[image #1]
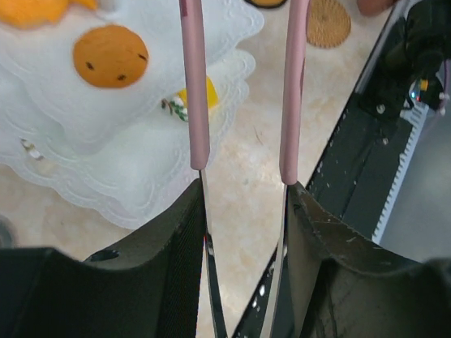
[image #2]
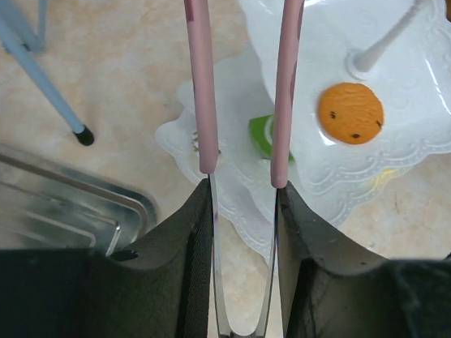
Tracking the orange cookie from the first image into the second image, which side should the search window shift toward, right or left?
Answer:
Right
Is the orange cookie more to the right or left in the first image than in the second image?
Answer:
Left
